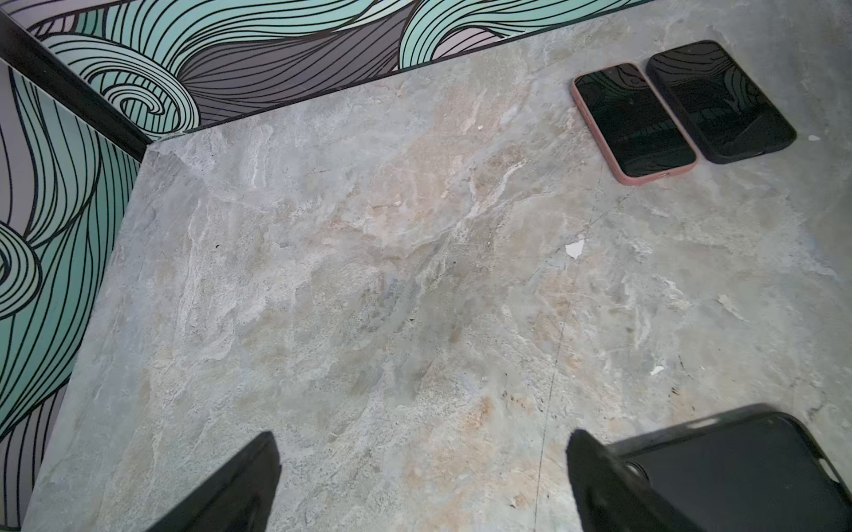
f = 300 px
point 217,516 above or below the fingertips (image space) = below
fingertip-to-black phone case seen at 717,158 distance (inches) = 15
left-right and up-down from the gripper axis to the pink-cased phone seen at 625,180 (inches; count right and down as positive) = [8, -1]
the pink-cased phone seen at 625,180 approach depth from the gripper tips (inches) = 9
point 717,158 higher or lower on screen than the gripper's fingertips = higher
